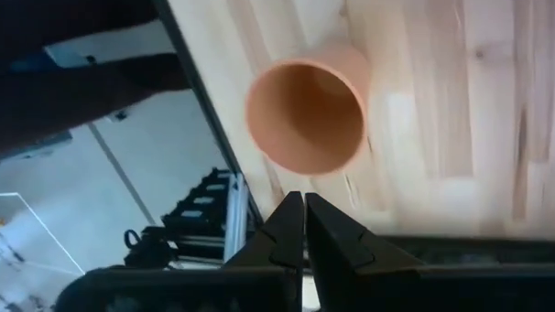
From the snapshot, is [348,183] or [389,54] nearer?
[389,54]

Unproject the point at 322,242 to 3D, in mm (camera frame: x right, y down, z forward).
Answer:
(13, 24, 83)

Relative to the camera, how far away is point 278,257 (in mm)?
62

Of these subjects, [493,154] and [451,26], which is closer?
[451,26]

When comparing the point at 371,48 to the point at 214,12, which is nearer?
the point at 371,48

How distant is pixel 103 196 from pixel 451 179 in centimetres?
262.3

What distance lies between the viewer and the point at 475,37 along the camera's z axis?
0.24 metres

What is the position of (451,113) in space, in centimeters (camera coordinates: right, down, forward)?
(16.3, -3.9, 27.5)

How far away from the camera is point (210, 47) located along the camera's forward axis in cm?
33.8

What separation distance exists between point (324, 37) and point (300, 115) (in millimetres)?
84

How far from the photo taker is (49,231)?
322.3 centimetres

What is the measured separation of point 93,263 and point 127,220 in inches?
49.72

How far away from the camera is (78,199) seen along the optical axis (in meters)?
2.58

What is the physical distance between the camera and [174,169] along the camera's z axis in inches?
73.67

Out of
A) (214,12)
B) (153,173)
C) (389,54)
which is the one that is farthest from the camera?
(153,173)

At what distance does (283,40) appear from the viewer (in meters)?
0.30

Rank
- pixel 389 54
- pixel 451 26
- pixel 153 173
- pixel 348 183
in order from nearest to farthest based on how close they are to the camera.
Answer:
pixel 451 26 < pixel 389 54 < pixel 348 183 < pixel 153 173

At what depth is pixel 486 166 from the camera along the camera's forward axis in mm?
286

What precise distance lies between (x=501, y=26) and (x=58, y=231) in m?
3.92

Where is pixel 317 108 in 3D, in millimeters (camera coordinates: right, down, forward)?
(38, -46, 285)

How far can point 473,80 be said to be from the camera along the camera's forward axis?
253 millimetres

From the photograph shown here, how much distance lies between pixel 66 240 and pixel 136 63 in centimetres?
313.4

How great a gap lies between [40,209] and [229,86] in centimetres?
358.8
